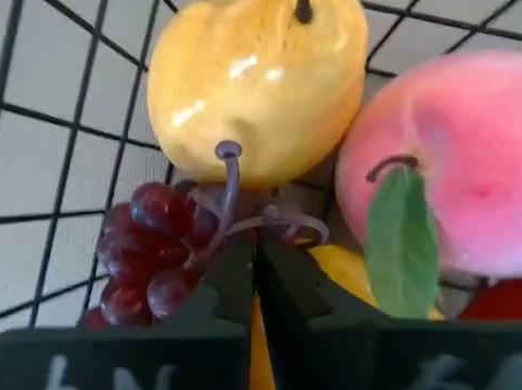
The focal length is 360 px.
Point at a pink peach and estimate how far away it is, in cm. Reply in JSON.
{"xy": [462, 164], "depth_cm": 9.6}
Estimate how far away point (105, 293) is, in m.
0.106
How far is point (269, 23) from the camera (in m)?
0.091
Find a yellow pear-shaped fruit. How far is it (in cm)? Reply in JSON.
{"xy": [254, 81], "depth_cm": 9.4}
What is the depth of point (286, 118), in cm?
10.0
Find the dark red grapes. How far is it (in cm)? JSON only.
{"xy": [140, 257], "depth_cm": 10.6}
